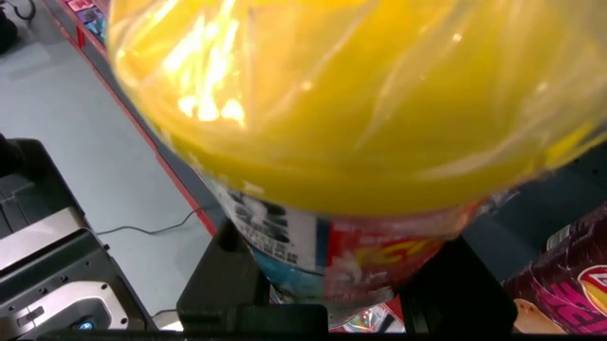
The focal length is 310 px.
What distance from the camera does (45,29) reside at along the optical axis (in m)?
2.051

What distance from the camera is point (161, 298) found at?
1.215 meters

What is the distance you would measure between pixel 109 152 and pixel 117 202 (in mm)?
292

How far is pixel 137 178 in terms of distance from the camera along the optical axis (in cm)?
145.8

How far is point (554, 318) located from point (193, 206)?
1303 mm

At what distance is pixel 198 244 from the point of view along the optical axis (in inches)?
51.74

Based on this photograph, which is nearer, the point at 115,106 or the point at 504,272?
the point at 504,272

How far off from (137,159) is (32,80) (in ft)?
3.139

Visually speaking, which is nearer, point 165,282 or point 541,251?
point 541,251

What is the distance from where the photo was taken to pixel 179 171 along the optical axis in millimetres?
1384

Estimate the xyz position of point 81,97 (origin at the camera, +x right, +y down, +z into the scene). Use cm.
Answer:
(-123.9, -41.7, 173.9)

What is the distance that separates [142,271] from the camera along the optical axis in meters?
1.271

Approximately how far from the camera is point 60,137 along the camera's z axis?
5.232ft

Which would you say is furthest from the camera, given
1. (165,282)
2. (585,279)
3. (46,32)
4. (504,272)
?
(46,32)

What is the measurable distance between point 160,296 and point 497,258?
1227 mm

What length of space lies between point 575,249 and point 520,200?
0.224 metres

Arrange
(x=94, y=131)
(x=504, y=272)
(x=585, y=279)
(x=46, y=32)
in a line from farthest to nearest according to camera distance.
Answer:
(x=46, y=32)
(x=94, y=131)
(x=504, y=272)
(x=585, y=279)

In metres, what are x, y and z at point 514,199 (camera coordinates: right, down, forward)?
(0.264, 0.034, 0.397)

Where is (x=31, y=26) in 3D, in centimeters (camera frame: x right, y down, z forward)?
(-179.1, -96.3, 207.0)

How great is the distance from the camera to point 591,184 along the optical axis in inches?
16.29

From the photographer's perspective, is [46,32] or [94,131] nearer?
[94,131]

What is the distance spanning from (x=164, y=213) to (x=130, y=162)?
13.68 inches

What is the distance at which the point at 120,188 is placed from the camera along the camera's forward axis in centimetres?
143.2
